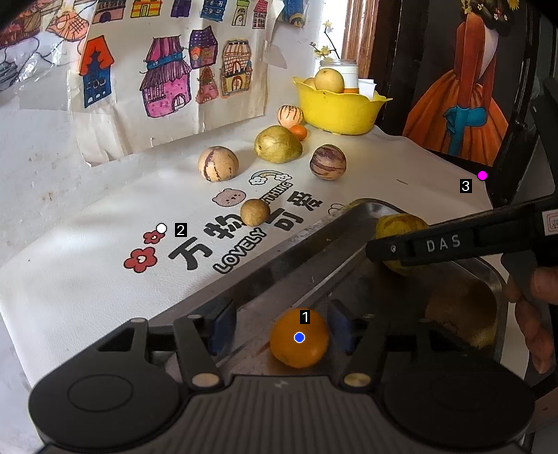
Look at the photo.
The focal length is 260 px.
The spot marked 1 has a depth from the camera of 13 cm.
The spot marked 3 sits 93 cm from the camera.
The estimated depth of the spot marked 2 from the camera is 24 cm.
